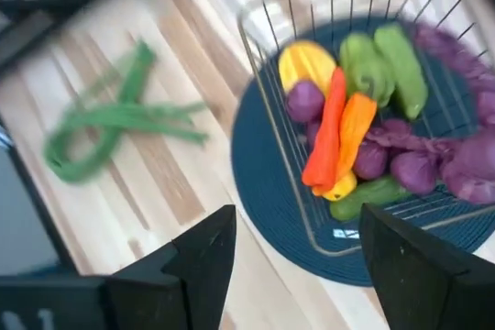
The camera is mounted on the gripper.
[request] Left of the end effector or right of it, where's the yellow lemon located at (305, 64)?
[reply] right
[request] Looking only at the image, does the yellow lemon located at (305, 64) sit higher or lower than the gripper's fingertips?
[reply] higher
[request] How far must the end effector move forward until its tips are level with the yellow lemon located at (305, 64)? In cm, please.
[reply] 29.9
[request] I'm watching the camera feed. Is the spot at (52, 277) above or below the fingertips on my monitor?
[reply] below
